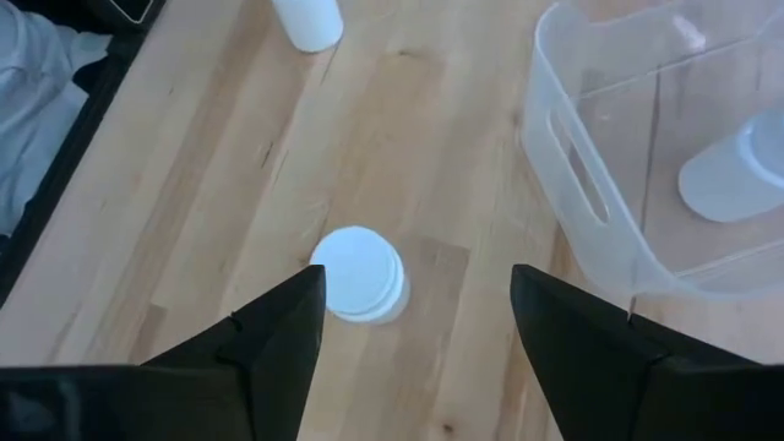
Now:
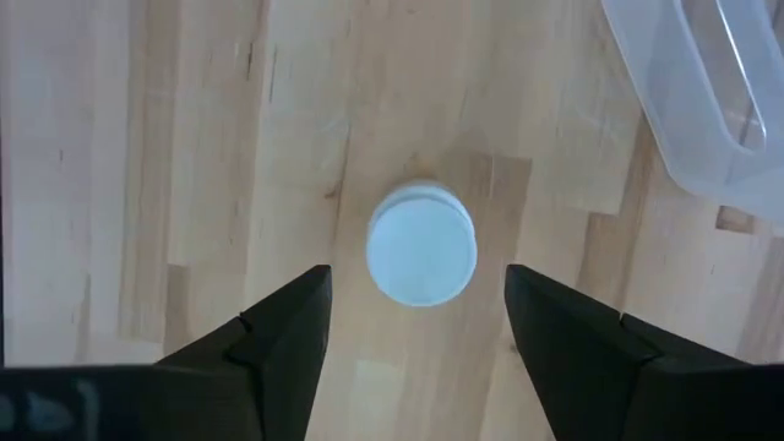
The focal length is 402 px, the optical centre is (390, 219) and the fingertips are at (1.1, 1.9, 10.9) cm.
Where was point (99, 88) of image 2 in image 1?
[152, 162]
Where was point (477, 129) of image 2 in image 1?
[427, 223]
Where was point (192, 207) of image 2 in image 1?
[188, 258]
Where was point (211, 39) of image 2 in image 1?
[243, 139]
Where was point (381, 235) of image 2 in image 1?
[332, 257]
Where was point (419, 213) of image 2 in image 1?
[361, 240]
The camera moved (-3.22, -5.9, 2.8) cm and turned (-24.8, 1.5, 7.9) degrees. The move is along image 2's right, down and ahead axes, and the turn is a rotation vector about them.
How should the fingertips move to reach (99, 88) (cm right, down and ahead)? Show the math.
In image 1: (152, 162)
Lens distortion: small
Corrected for the turn = (152, 162) rotated by (24.8, -1.5, -7.9) degrees = (78, 1)
Disparity in y = 1 - 88 = -87 px
Pixels from centre = 1 - 219 = -218 px
Depth = (focal length * move down - pixels from centre * move ahead) / disparity = (402 * (-5.9) - (-218) * 2.8) / (-87) = (-2371.8 - (-610.4)) / (-87) = -1761.4 / (-87) = 20.2 cm
Right of the camera ≈ -14.8 cm
Down from the camera ≈ -6.7 cm
From the fingertips = (right, down, depth) - fingertips = (-14.8, -6.7, 20.2) - (1.1, 1.9, 10.9) = (-15.9, -8.6, 9.3) cm
Between the fingers? no
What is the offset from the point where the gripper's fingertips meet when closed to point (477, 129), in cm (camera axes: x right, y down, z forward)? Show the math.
In image 1: (427, 223)
Lens distortion: small
Corrected for the turn = (427, 223) rotated by (24.8, -1.5, -7.9) degrees = (407, 34)
Disparity in y = 34 - 129 = -95 px
Pixels from centre = 34 - 219 = -185 px
Depth = (focal length * move down - pixels from centre * move ahead) / disparity = (402 * (-5.9) - (-185) * 2.8) / (-95) = (-2371.8 - (-518)) / (-95) = -1853.8 / (-95) = 19.5 cm
Right of the camera = (x - centre x) * depth / focal length = (477 - 390) * 19.5 / 402 = 4.2 cm
Down from the camera = (y - centre y) * depth / focal length = (129 - 219) * 19.5 / 402 = -4.4 cm
From the fingertips = (right, down, depth) - fingertips = (4.2, -4.4, 19.5) - (1.1, 1.9, 10.9) = (3.1, -6.3, 8.6) cm
Between the fingers? no
